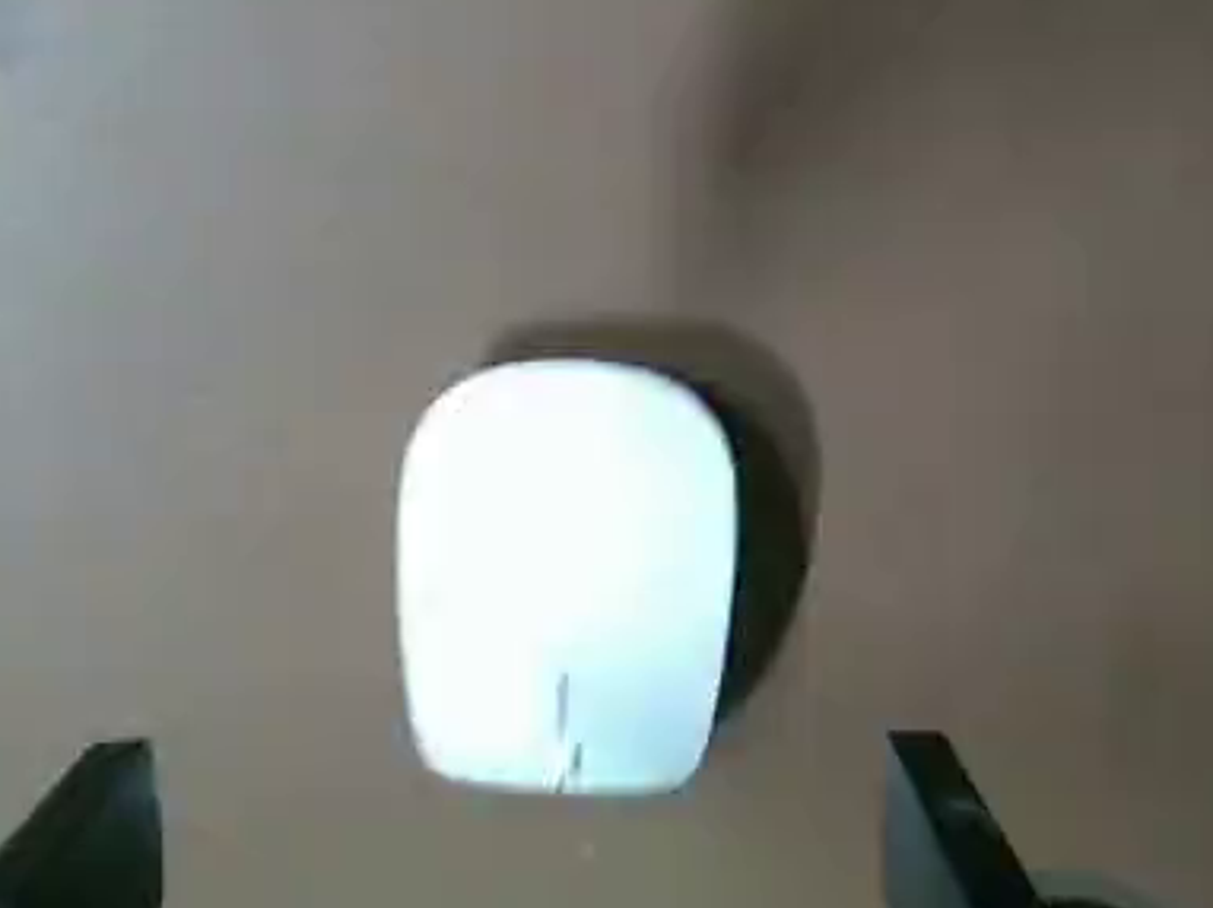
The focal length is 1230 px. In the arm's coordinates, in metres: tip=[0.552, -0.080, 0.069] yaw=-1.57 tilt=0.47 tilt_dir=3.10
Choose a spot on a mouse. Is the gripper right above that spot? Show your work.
Mouse: pixel (569, 519)
Going straight down, the gripper lands at: (553, 463)
Gap right in the image ≈ 0.003 m
Gap up in the image ≈ -0.011 m
Image right, in the arm's axes = (cos(yaw), sin(yaw)) = (cos(-1.57), sin(-1.57)) = (0.001, -1.000)
Image up, in the arm's axes = (-sin(yaw), cos(yaw)) = (1.000, 0.001)
Move = gap right · image right + gap up · image up = 0.003 · (0.001, -1.000) + (-0.011) · (1.000, 0.001) = (-0.011, -0.003) m
New position = tip + move = (0.552, -0.080) + (-0.011, -0.003) = (0.541, -0.083) m
Distance to move = √((-0.011)² + (-0.003)²) = 0.011 m
Lined up (within 0.02 m)? 0.011 < 0.02, so yes
